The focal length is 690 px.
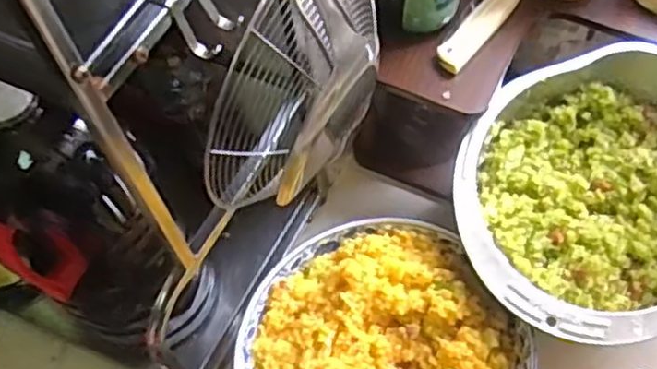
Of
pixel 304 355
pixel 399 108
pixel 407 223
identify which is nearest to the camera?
pixel 304 355

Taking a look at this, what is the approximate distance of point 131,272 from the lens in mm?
511

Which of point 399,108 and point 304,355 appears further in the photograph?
point 399,108

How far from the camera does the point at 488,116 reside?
56.7 centimetres

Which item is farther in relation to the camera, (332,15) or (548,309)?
(548,309)

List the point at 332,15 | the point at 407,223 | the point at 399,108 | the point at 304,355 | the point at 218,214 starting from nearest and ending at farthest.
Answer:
1. the point at 332,15
2. the point at 218,214
3. the point at 304,355
4. the point at 407,223
5. the point at 399,108

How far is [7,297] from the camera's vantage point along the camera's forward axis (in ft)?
2.040

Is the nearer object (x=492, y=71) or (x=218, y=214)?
(x=218, y=214)

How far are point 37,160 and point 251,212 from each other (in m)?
0.252

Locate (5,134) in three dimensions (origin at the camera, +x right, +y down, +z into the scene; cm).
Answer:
(-17.0, -2.6, 40.3)

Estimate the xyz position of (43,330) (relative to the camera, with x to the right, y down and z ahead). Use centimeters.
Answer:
(-23.6, 12.5, 62.0)

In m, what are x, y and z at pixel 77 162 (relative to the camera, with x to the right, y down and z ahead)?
(-0.139, -0.011, 0.416)

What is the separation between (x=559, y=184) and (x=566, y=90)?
9.7 cm

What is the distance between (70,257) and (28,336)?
16.1 centimetres

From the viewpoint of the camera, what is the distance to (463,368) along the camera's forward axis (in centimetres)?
51.5

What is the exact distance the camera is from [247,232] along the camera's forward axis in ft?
2.114

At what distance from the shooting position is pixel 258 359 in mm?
538

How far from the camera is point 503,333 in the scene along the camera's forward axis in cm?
53.6

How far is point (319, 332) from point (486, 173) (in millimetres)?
199

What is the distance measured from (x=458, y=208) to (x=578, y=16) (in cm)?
21.2

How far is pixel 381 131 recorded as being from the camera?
0.686 m

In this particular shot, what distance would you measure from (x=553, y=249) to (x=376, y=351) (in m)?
0.166

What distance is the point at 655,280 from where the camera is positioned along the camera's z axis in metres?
0.540
